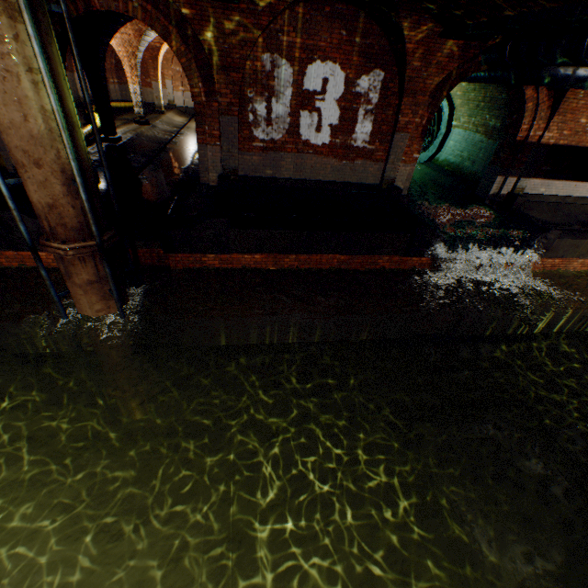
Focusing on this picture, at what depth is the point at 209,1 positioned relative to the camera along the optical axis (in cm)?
585

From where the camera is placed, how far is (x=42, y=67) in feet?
12.1

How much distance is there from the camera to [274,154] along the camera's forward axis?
8703mm

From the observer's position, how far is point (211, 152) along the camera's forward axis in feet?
27.3

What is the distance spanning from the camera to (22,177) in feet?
14.9

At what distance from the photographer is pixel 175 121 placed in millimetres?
20047

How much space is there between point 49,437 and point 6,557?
2464 millimetres

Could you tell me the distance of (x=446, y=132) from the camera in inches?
529

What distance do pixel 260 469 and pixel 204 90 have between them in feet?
32.7

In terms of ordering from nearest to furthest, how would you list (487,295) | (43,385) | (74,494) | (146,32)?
(74,494)
(43,385)
(487,295)
(146,32)

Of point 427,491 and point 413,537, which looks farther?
point 427,491

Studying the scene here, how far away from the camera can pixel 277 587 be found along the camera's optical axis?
6.15 metres

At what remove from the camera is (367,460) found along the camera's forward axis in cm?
844

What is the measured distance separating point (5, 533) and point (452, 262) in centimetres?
1327

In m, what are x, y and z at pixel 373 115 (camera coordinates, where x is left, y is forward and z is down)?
(-2.29, 8.47, -5.15)

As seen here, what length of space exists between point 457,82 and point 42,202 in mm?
10415

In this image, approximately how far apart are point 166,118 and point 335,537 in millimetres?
23640

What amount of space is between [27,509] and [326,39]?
13.1 metres

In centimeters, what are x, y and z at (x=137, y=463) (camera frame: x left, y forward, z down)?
(411, 772, 445)

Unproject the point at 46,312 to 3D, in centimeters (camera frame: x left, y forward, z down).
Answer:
(689, 818, 52)

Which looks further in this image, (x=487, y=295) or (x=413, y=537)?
(x=487, y=295)

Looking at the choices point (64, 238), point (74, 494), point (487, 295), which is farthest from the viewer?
point (487, 295)

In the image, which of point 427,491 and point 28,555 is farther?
point 427,491
